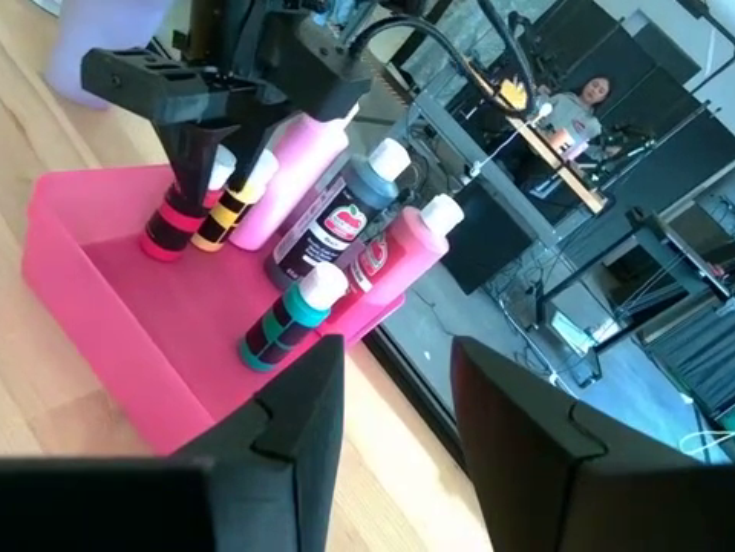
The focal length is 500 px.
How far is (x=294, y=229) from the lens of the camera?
0.43m

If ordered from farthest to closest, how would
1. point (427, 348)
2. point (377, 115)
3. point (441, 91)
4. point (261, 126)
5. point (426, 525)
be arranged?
1. point (377, 115)
2. point (441, 91)
3. point (427, 348)
4. point (426, 525)
5. point (261, 126)

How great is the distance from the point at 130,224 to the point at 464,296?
258.9 centimetres

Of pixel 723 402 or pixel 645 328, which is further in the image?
pixel 723 402

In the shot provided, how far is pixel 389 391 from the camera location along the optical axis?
18.39 inches

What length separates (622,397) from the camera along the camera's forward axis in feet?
10.93

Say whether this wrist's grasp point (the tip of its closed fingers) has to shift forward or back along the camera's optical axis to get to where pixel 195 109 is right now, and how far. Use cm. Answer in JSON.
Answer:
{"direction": "forward", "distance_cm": 14.5}

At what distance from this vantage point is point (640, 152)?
10.990 ft

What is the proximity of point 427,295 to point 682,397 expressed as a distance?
10.149 ft

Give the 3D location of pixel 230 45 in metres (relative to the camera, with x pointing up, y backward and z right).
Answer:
(0.128, -0.272, -0.076)

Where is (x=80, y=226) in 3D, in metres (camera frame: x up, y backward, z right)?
(0.033, -0.324, -0.191)

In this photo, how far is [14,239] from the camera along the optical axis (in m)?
0.31

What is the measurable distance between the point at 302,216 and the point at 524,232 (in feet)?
8.15

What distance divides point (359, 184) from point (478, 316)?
98.11 inches

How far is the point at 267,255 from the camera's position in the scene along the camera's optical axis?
47.3cm

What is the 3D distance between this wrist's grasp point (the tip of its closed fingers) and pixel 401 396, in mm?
378

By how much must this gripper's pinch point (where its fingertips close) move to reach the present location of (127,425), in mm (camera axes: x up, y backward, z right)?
(-69, -176, -148)

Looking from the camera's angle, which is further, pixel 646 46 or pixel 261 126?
pixel 646 46

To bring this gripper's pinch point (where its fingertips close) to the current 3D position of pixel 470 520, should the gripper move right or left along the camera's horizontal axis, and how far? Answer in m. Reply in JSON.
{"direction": "right", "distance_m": 0.081}

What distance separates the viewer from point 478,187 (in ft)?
9.15

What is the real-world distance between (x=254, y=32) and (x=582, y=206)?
2.87 m

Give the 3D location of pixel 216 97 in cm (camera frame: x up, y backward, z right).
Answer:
(9.7, -26.6, -8.2)

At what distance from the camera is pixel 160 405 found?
0.875ft

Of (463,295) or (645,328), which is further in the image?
(645,328)

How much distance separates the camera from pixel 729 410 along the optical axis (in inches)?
178.47

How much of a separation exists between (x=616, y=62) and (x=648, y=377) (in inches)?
95.35

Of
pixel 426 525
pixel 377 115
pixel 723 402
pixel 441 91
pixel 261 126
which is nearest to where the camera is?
pixel 261 126
